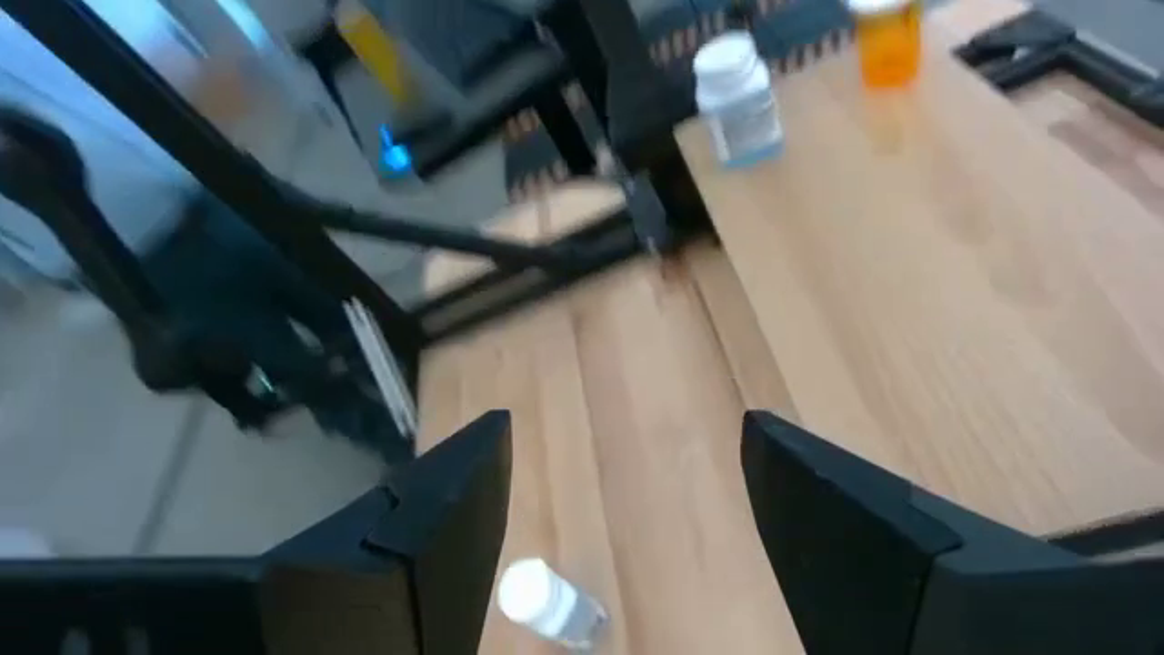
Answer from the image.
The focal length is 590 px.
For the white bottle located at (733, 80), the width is 0.049 m.
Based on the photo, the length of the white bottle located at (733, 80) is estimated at 0.090 m.
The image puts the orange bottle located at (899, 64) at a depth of 0.413 m.
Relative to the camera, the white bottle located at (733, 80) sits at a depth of 0.394 m.
